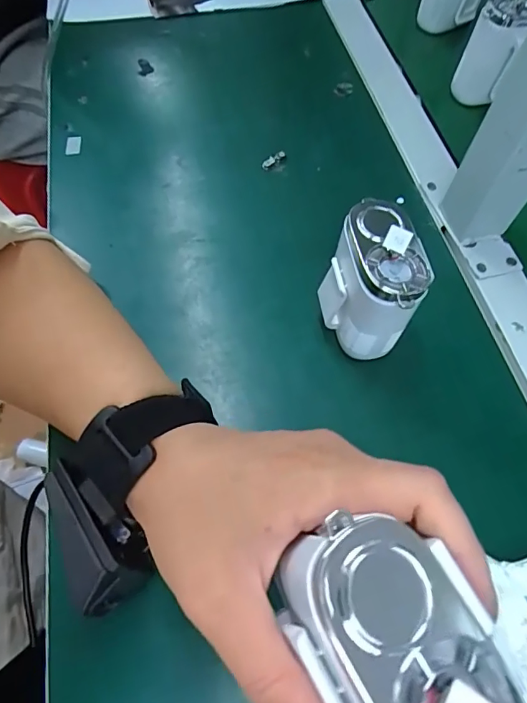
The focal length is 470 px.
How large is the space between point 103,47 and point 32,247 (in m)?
0.320

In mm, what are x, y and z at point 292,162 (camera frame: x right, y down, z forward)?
(25, -161, 390)

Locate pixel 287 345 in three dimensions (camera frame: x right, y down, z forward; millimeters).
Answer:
(16, -5, 317)

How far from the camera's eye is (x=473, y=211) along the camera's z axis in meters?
0.326

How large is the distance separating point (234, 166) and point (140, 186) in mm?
81

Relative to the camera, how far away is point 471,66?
40.9 cm

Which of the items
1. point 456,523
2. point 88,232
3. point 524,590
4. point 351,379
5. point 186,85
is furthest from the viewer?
point 186,85

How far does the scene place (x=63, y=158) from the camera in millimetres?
381

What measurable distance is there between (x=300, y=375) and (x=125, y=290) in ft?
0.453

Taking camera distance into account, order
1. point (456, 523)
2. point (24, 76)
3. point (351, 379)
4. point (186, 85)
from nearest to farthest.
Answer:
point (456, 523)
point (351, 379)
point (186, 85)
point (24, 76)

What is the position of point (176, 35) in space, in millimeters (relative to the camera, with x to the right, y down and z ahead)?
(-93, -342, 485)

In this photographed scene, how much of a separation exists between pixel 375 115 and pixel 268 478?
365 millimetres

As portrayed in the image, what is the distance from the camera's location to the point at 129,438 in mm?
198

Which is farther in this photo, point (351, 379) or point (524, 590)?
point (351, 379)

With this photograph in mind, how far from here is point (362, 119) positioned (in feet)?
1.336

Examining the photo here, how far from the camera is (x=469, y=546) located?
157 mm

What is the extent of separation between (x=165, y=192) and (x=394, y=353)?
8.71 inches

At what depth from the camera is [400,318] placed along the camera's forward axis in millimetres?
269

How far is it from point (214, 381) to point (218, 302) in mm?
61

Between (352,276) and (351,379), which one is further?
(351,379)

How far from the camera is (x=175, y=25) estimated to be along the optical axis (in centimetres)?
48.5

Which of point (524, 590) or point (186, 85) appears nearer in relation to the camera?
point (524, 590)

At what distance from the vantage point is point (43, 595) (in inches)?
12.06
